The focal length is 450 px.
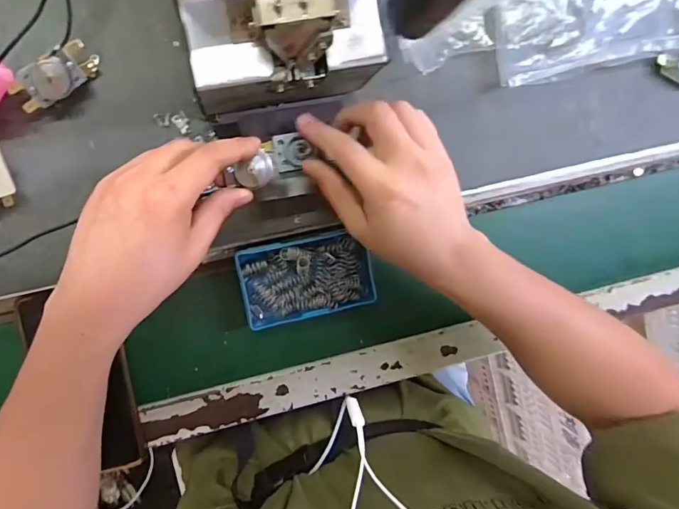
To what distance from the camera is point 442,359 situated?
451 millimetres

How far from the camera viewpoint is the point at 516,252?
0.547m

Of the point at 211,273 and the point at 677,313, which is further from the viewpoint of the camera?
the point at 677,313

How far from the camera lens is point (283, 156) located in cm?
33.0

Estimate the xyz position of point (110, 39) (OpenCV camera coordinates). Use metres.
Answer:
(-0.175, -0.164, 0.327)

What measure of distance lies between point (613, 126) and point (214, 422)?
1.451 feet

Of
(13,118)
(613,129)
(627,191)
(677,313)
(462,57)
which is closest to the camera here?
(13,118)

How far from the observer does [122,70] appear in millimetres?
336

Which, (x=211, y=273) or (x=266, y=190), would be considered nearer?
(x=266, y=190)

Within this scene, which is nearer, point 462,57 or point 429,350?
point 462,57

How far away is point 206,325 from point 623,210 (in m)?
0.437

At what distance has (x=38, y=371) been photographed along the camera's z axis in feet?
0.825

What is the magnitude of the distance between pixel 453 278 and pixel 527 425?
74.9 centimetres

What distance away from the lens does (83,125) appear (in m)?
0.324

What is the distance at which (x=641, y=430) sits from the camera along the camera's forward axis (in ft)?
1.104

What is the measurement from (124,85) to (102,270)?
0.581 ft

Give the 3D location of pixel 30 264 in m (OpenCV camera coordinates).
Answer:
(-0.236, 0.008, 0.323)

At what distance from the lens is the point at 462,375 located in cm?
58.2

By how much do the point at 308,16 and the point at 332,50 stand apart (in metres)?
0.033

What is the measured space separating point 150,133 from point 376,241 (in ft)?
0.668

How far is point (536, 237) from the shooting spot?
1.749 feet

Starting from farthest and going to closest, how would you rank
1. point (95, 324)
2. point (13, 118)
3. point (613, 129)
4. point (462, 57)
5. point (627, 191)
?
point (627, 191), point (613, 129), point (462, 57), point (13, 118), point (95, 324)

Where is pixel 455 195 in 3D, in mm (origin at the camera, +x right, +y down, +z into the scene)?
(79, -41, 320)
